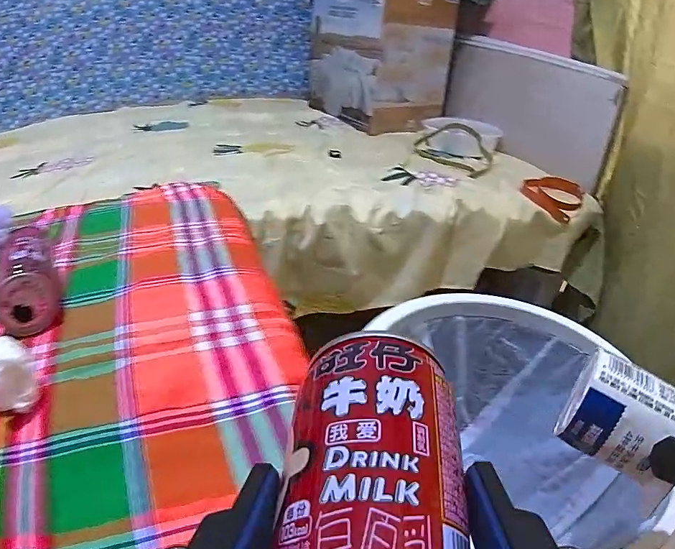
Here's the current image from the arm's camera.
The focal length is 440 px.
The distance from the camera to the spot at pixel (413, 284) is 79cm.
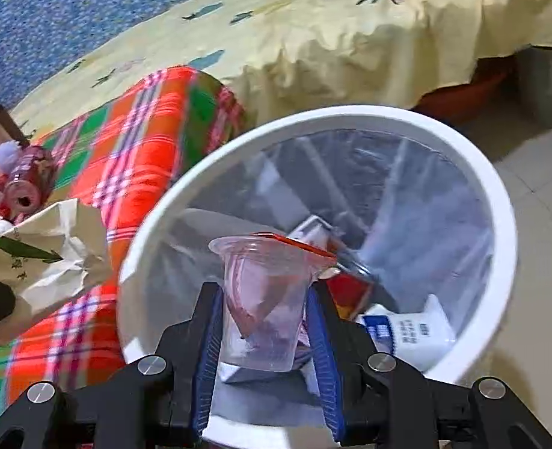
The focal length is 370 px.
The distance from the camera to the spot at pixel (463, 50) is 59cm.
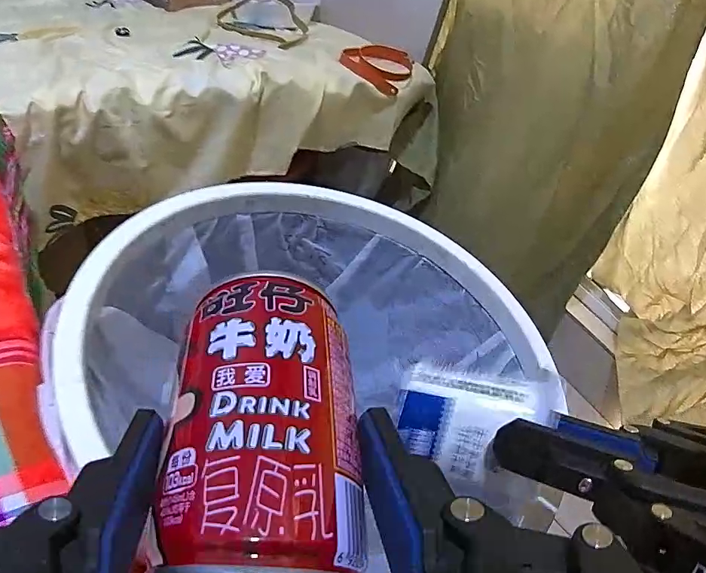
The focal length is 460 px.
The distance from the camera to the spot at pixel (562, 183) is 83cm.
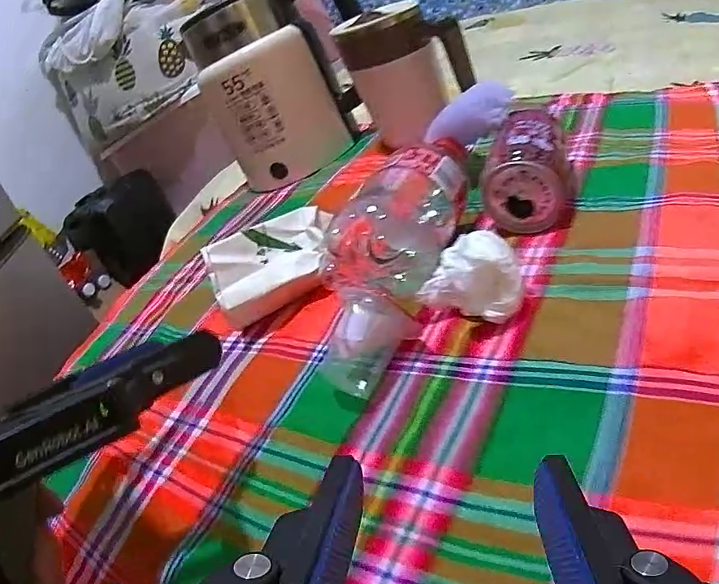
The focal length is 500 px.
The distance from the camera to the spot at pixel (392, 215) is 25cm.
